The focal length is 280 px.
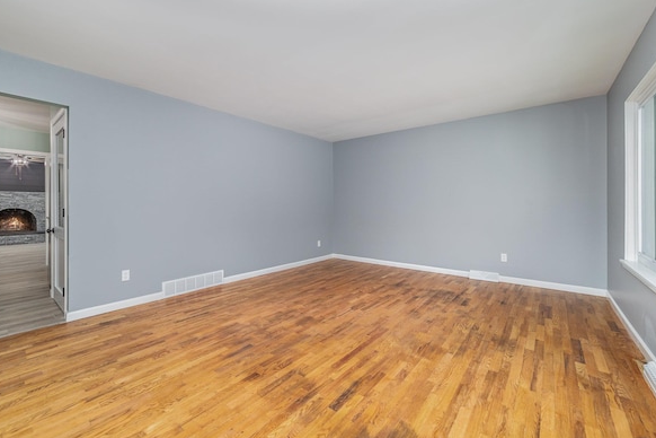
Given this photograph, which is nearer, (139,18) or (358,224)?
(139,18)

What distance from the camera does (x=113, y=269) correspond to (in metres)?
3.13

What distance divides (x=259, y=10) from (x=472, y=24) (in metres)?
1.56

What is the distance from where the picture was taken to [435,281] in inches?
170

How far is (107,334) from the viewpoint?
256 cm

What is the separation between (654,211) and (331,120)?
375 centimetres

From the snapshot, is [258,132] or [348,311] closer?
[348,311]

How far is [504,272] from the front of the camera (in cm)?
426

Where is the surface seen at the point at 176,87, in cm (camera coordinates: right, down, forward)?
(-175, -152, 323)

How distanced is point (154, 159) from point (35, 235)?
25.4 feet

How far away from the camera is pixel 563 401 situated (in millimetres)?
1694

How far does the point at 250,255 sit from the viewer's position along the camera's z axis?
4585 millimetres

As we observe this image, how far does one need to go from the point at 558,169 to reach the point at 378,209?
9.10ft

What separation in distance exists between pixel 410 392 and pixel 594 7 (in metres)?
2.81

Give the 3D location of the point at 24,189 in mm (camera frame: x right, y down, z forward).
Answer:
(-8657, -862, 8001)

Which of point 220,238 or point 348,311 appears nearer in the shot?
point 348,311

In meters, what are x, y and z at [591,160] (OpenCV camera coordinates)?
(3.32, -0.74, 3.60)

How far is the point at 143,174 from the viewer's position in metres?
3.34

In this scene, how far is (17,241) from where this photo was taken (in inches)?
305

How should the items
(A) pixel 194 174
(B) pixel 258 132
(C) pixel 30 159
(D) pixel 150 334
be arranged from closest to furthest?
(D) pixel 150 334 < (A) pixel 194 174 < (B) pixel 258 132 < (C) pixel 30 159

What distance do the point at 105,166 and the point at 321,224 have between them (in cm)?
375

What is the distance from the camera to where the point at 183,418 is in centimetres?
156

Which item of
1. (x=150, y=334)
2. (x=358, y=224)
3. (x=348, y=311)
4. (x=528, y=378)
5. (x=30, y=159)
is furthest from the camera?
(x=30, y=159)
